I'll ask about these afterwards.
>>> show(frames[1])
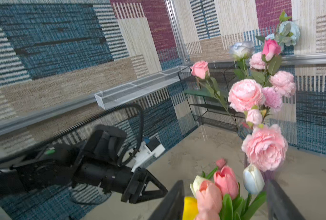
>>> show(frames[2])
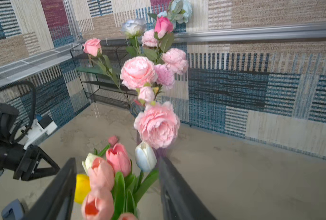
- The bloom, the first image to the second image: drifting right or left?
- left
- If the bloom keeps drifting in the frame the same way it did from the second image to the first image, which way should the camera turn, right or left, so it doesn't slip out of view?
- right
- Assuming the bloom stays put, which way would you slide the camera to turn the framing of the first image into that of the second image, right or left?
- right
